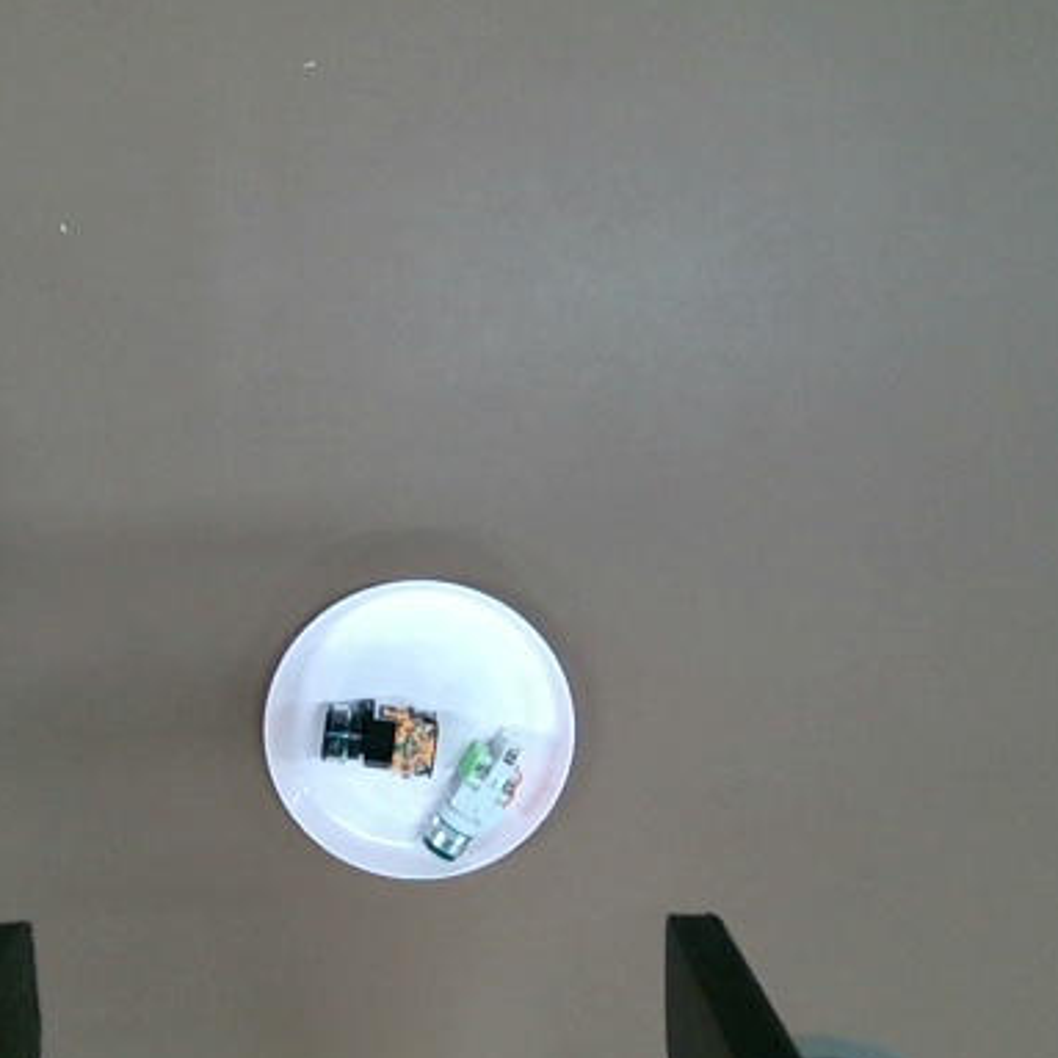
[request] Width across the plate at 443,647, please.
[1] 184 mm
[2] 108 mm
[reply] 1
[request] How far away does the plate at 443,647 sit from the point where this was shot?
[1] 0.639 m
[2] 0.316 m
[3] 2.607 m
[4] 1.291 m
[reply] 1
